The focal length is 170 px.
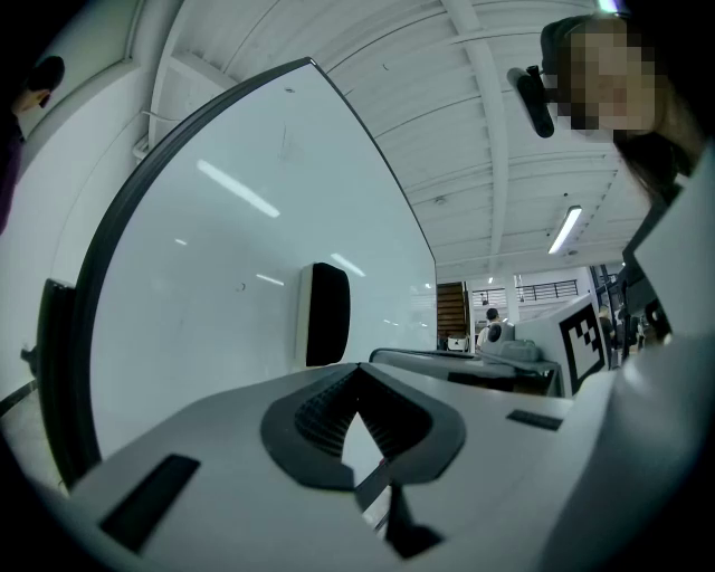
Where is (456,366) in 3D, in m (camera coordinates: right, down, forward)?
(0.061, 0.052, 0.091)

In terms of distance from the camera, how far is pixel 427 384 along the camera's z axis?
0.241 ft

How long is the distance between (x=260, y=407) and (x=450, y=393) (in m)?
0.082

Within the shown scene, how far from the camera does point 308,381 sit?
0.250ft

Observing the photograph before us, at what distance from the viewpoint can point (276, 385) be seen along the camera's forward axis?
0.226 feet

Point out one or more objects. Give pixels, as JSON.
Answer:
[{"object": "eraser", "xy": [327, 315]}]

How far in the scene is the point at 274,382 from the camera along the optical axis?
2.80 inches

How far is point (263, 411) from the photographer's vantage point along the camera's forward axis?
5.1cm

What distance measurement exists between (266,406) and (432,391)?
0.239ft

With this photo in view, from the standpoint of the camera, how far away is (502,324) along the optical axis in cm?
12.4

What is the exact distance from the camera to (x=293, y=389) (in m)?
0.068

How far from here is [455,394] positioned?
62 mm

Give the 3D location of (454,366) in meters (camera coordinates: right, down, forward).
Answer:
(0.059, 0.051, 0.091)

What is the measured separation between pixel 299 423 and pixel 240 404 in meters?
0.026

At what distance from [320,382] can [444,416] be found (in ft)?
0.189
